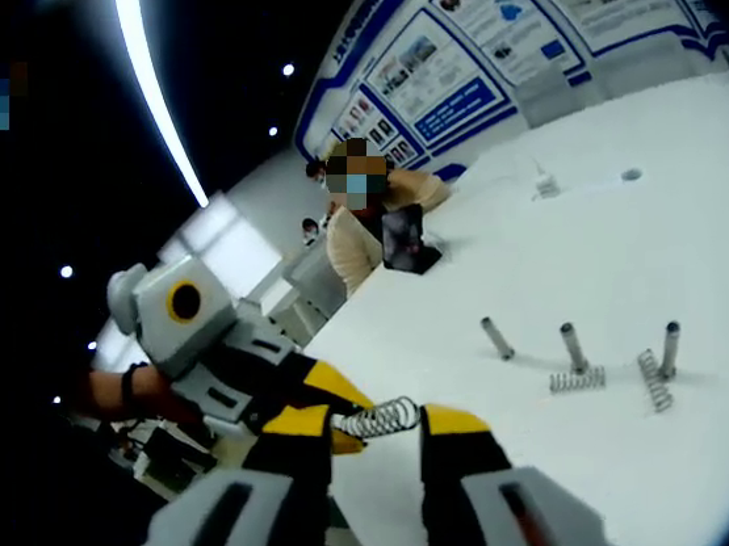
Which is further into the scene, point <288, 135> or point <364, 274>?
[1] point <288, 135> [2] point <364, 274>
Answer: [1]
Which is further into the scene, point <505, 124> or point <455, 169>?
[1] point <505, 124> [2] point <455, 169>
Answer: [2]
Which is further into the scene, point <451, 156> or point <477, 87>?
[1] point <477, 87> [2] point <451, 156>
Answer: [2]
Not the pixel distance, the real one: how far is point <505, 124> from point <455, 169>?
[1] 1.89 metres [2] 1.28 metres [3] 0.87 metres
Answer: [3]
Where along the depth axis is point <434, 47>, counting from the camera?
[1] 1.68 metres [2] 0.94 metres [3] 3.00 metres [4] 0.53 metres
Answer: [1]
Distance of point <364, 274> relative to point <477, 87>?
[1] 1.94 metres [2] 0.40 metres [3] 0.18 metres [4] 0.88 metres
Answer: [1]
